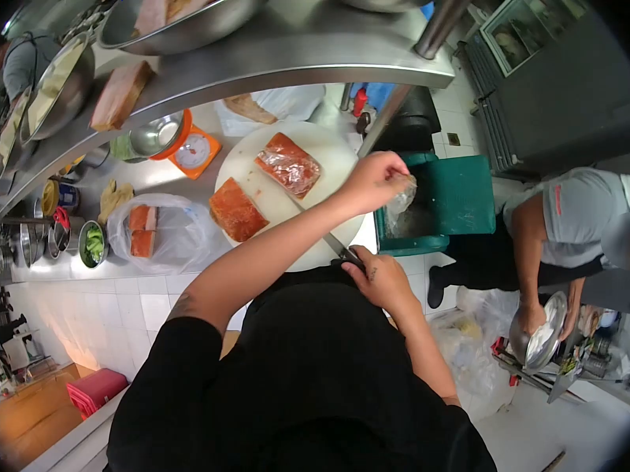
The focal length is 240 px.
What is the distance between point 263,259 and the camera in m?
0.350

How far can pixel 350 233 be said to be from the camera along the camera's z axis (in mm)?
538

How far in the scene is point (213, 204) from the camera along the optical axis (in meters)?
0.498

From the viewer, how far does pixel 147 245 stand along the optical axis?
23.47 inches

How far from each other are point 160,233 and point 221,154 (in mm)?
313

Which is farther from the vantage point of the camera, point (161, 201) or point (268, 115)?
point (161, 201)

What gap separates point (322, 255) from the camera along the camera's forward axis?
1.828 ft

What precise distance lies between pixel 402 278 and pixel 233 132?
1.696 feet

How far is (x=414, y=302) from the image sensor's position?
40.5 cm

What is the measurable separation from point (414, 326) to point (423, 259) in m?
1.218

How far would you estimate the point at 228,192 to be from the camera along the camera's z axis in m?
0.498

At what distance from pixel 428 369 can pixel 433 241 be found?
16.02 inches

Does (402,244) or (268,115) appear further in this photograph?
(402,244)

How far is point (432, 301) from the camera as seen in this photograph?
1450mm

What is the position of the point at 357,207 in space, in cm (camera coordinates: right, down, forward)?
(6.3, -4.3, 36.0)

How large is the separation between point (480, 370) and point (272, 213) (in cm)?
147.0

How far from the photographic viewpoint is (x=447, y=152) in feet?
4.944

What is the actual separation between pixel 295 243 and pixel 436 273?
1296mm

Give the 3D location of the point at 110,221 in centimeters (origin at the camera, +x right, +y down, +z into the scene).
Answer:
(-60.4, -4.8, 52.9)

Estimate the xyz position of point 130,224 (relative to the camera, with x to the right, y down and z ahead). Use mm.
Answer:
(-588, -42, 614)

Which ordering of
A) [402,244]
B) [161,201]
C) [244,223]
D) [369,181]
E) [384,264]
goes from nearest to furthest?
[369,181] → [384,264] → [244,223] → [161,201] → [402,244]

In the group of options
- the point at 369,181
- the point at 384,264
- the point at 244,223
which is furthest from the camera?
the point at 244,223
